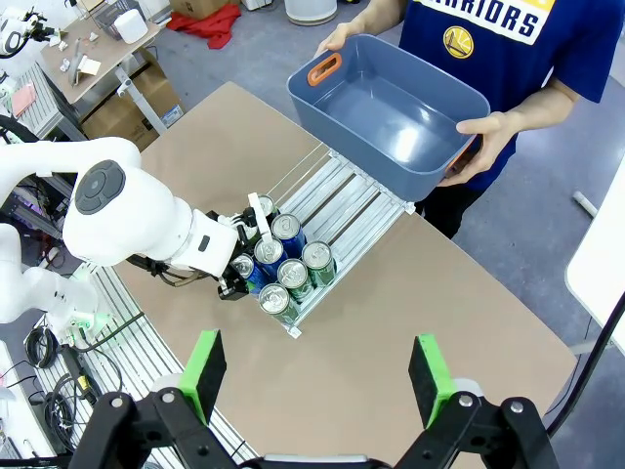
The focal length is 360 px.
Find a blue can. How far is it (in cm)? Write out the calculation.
Location: (285, 227)
Edge pixels: (281, 241), (301, 228)
Apparent size = √((301 − 281)² + (241 − 228)²) = 24 px
True size ≈ 4.3 cm
Distance = focal length × true size / apparent size = 360 × 4.3 / 24 = 64.5 cm
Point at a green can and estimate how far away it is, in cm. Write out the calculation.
Location: (317, 258)
Edge pixels: (308, 268), (333, 258)
Apparent size = √((333 − 308)² + (268 − 258)²) = 27 px
True size ≈ 4.6 cm
Distance = focal length × true size / apparent size = 360 × 4.6 / 27 = 61.3 cm
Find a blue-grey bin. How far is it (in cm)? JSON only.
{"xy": [374, 102], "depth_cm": 60.3}
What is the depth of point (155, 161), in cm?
90.8
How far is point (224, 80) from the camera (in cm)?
217.8
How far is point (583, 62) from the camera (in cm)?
40.1
